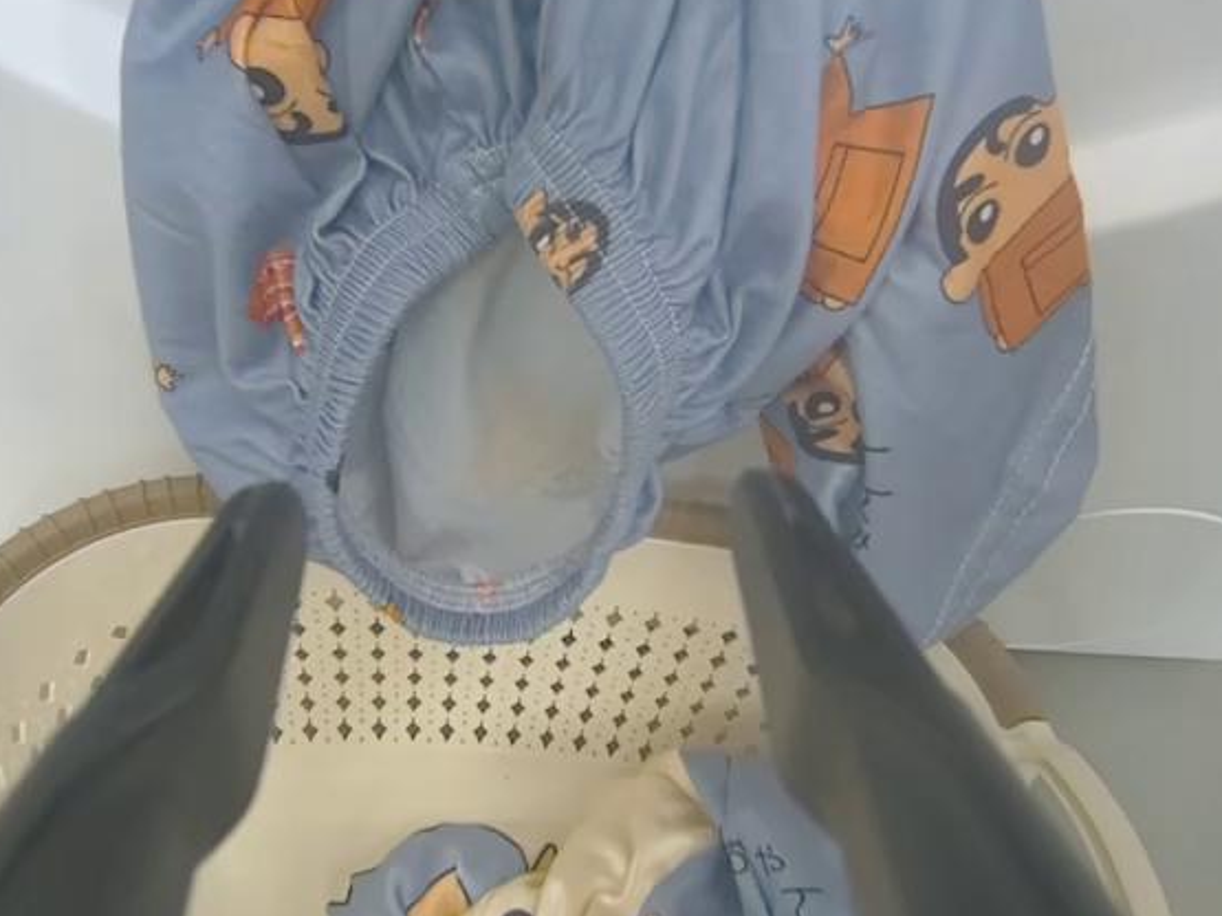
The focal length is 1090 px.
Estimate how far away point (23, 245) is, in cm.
25.0
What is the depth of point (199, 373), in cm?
23.6
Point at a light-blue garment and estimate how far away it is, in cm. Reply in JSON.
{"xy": [602, 188], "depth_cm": 18.2}
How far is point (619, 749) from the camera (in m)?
0.38
